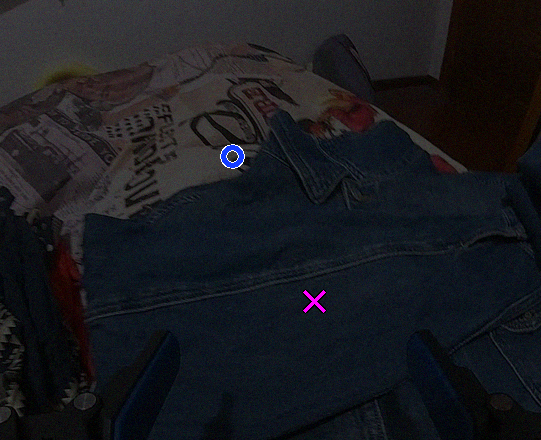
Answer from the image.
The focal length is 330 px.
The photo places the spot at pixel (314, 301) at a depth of 219 millimeters.
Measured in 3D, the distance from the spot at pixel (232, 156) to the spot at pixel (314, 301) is 192 millimeters.
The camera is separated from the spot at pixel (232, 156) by 346 millimeters.
